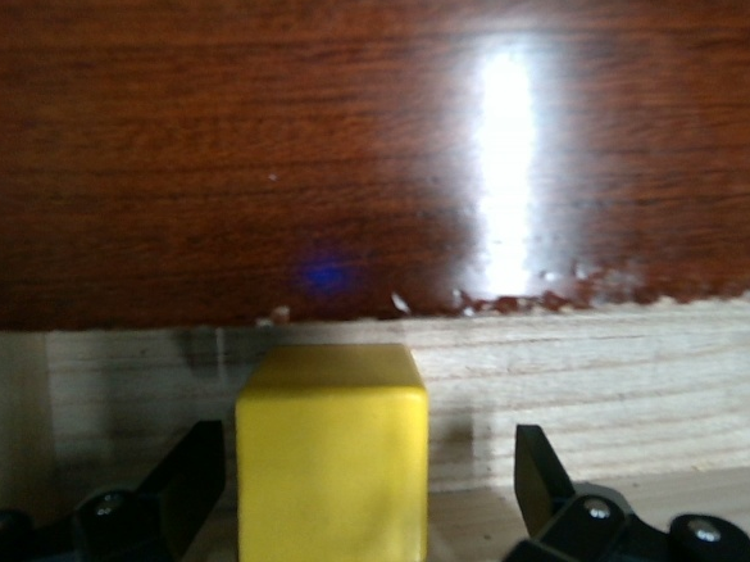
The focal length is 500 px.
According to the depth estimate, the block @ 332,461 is 12cm from the camera.
